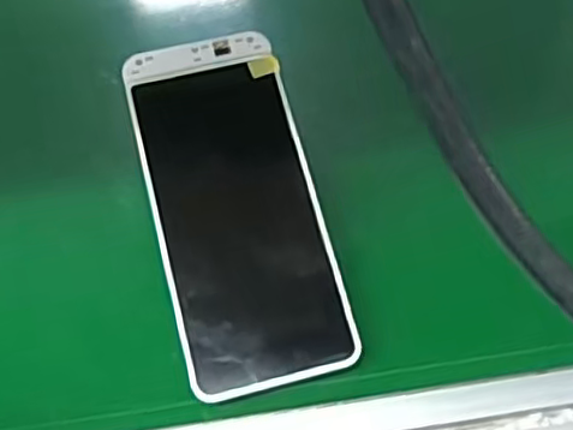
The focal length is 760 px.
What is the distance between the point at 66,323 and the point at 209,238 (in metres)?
0.094

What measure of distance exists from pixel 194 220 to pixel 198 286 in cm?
3.4

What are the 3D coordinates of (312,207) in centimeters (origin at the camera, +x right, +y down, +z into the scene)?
(1.3, -0.4, 38.1)

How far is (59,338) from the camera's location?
0.392m

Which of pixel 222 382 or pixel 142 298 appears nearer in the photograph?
pixel 222 382

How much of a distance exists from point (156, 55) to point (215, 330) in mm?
149

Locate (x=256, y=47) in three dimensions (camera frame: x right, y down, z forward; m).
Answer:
(-0.016, -0.090, 0.409)

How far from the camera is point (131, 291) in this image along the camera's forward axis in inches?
16.36

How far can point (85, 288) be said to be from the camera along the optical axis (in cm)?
41.7

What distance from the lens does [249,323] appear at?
361mm

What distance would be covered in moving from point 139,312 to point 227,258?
6.7 cm

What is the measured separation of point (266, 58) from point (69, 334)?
7.01 inches

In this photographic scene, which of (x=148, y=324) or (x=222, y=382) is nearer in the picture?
(x=222, y=382)

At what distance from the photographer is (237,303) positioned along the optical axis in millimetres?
364

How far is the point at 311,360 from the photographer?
0.359m

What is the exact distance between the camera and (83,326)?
39.9cm

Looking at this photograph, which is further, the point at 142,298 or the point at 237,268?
the point at 142,298

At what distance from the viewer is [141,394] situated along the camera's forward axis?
14.55 inches

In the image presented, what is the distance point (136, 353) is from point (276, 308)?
3.13 inches

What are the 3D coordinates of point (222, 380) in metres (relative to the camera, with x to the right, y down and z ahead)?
(-0.029, 0.076, 0.351)

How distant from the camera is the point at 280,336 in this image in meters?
0.361
